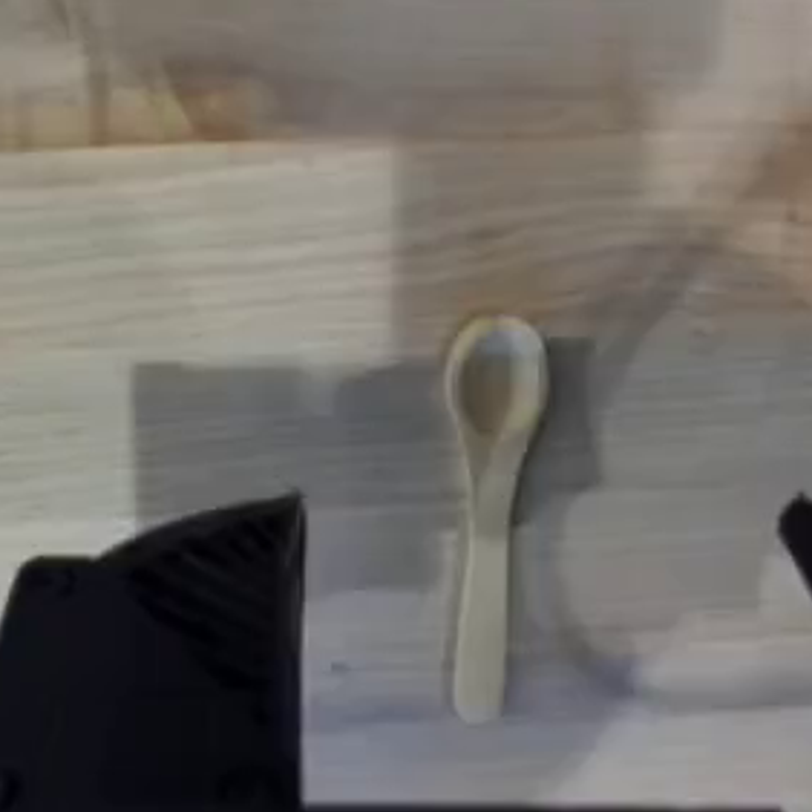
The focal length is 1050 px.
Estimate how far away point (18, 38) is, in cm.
23.6
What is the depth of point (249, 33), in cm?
23.8
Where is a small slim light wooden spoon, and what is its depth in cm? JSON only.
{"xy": [496, 355], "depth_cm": 26.1}
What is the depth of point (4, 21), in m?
0.235
